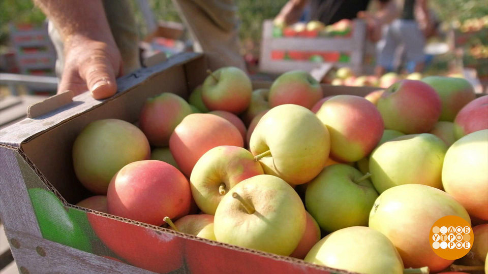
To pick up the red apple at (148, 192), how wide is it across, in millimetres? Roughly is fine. 72
